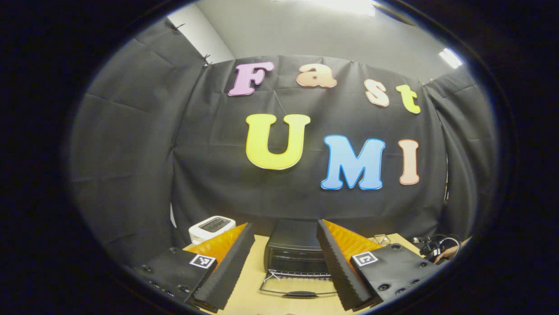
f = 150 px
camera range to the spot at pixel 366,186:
656mm.
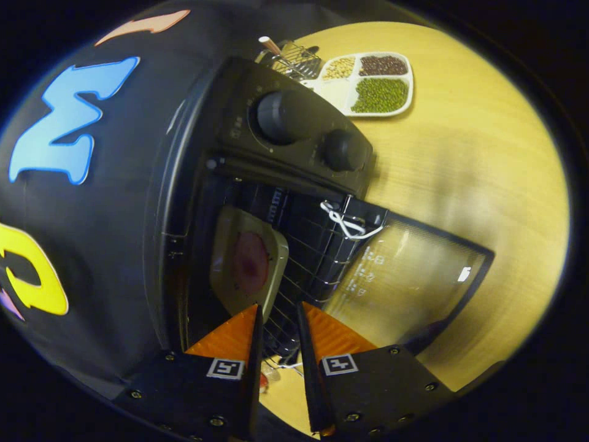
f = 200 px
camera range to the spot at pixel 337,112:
133mm.
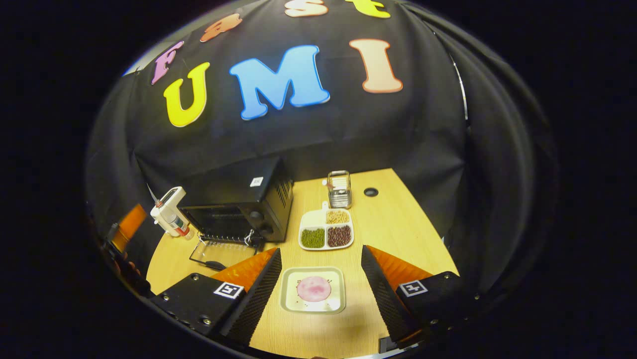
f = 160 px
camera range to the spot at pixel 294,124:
529mm.
